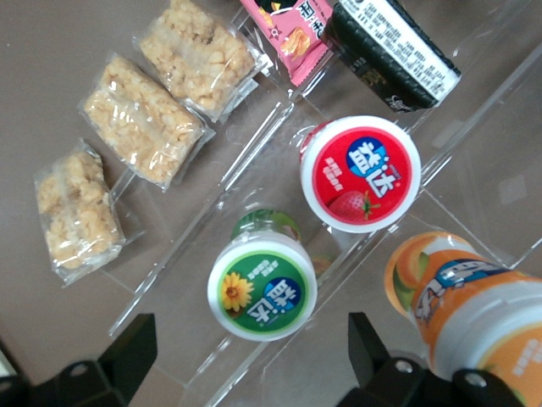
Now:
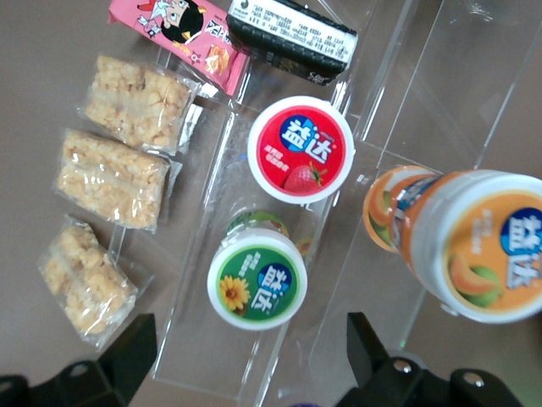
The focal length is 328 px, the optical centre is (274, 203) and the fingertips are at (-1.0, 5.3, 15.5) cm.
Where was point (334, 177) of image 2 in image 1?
[383, 216]
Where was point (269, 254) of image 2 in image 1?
[287, 268]
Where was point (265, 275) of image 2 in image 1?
[274, 287]
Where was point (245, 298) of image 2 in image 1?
[244, 301]
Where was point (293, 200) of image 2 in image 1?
[333, 223]
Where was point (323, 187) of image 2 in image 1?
[368, 222]
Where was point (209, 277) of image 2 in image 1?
[216, 267]
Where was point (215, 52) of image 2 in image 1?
[297, 35]
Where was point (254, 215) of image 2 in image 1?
[275, 215]
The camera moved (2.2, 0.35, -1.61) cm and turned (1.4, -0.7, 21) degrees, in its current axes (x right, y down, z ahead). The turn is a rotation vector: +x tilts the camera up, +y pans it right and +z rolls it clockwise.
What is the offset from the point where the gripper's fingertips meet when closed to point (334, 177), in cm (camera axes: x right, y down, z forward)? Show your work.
In image 1: (383, 216)
Lens distortion: small
With the camera's turn undone = (383, 216) rotated by (-1.4, 0.7, -21) degrees = (386, 183)
Shift in x = 386 − 334 = 52 px
Pixels from centre = 386 − 274 = 112 px
Depth = (focal length × move right − pixels from centre × move ahead) ÷ shift = (328 × 2.2 − 112 × (-1.61)) ÷ 52 = (721.6 − (-180.32)) ÷ 52 = 901.92 ÷ 52 = 17.3 cm
Right of the camera = (x − centre x) × depth ÷ focal length = (334 − 274) × 17.3 ÷ 328 = 3.2 cm
Down from the camera = (y − centre y) × depth ÷ focal length = (177 − 203) × 17.3 ÷ 328 = -1.4 cm
From the fingertips = (right, down, depth) − fingertips = (3.2, -1.4, 17.3) − (-1.0, 5.3, 15.5) = (4.2, -6.7, 1.8) cm
Would the fingertips close on that exact spot? no
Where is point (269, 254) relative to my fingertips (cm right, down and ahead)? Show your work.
In image 1: (287, 268)
Lens distortion: small
With the camera's turn undone = (287, 268) rotated by (-1.4, 0.7, -21) degrees = (315, 266)
Shift in x = 315 − 269 = 46 px
Pixels from centre = 315 − 274 = 41 px
Depth = (focal length × move right − pixels from centre × move ahead) ÷ shift = (328 × 2.2 − 41 × (-1.61)) ÷ 46 = (721.6 − (-66.01)) ÷ 46 = 787.61 ÷ 46 = 17.1 cm
Right of the camera = (x − centre x) × depth ÷ focal length = (269 − 274) × 17.1 ÷ 328 = -0.3 cm
Down from the camera = (y − centre y) × depth ÷ focal length = (254 − 203) × 17.1 ÷ 328 = 2.7 cm
From the fingertips = (right, down, depth) − fingertips = (-0.3, 2.7, 17.1) − (-1.0, 5.3, 15.5) = (0.7, -2.6, 1.6) cm
Would the fingertips close on that exact spot? no
